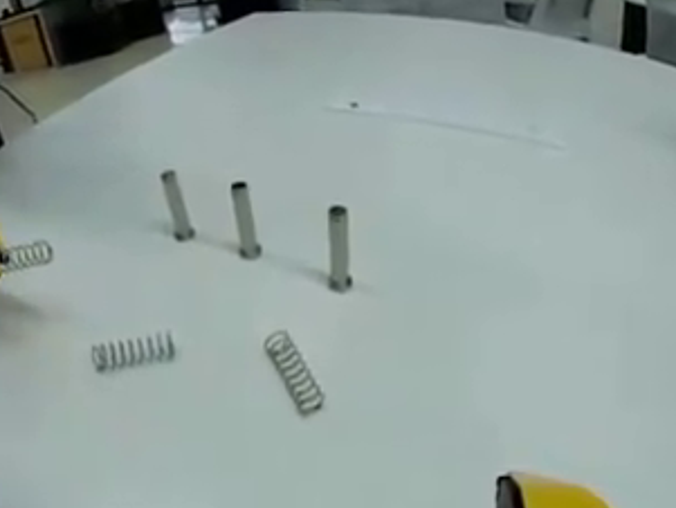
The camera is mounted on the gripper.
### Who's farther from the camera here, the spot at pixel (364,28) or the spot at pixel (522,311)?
spot at pixel (364,28)

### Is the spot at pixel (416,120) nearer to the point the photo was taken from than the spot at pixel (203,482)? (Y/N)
N

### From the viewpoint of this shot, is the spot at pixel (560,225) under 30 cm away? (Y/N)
N

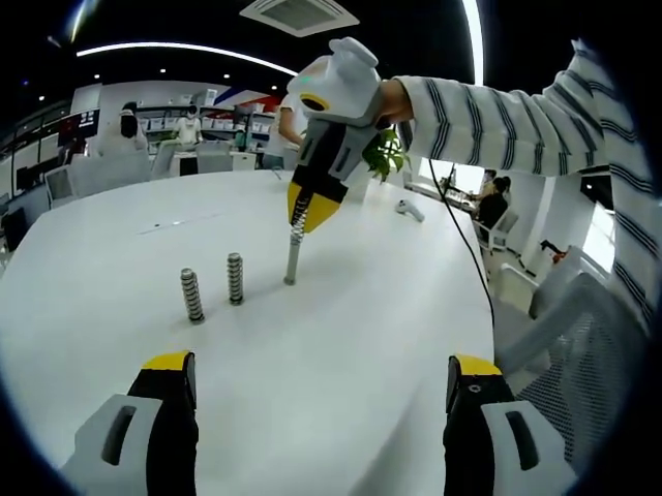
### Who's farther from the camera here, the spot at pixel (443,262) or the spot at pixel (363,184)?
spot at pixel (363,184)

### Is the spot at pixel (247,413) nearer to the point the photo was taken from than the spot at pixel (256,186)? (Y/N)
Y

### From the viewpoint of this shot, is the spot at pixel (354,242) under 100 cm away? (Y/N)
Y

